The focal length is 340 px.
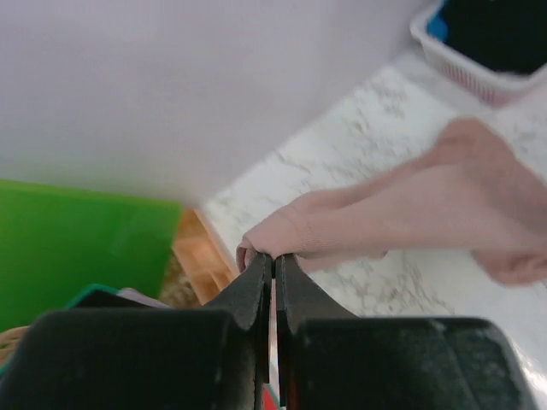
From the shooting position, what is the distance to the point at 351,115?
74.4cm

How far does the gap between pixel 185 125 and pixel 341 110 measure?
357 millimetres

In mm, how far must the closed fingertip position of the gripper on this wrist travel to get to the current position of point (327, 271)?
486

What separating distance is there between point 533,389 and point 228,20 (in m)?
0.685

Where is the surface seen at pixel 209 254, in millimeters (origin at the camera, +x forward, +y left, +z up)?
(679, 139, -99)

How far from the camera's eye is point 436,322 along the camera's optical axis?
0.033m

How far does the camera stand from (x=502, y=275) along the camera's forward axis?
0.517m

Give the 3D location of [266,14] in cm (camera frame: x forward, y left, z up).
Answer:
(53.0, 1.9, 30.6)

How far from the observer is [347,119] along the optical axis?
0.744 metres

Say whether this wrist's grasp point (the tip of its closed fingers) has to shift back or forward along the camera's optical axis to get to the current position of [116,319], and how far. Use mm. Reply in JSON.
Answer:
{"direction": "back", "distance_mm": 115}

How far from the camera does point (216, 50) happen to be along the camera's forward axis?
0.530 metres

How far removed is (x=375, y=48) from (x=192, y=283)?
60.8 centimetres

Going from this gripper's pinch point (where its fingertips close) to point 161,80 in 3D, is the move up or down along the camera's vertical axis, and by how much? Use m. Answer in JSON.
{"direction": "up", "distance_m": 0.213}

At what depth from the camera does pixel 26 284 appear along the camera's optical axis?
468mm

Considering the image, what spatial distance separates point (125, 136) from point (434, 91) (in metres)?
0.615

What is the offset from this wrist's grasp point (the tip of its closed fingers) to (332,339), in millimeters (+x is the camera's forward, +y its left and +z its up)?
(-117, -7, 6)

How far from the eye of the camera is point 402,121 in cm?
69.8

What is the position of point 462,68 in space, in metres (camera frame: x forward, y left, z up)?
(0.599, -0.333, 0.249)

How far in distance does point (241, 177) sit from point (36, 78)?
1.387 feet

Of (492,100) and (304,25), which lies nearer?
(304,25)

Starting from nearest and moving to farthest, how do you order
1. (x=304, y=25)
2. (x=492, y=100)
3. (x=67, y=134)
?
(x=67, y=134) → (x=304, y=25) → (x=492, y=100)

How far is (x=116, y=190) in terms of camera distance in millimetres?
608

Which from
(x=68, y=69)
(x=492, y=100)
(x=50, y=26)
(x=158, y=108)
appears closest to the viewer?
(x=50, y=26)

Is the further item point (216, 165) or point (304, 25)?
point (216, 165)

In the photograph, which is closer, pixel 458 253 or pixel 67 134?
pixel 67 134

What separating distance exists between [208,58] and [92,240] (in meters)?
0.341

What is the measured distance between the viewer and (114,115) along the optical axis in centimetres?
51.3
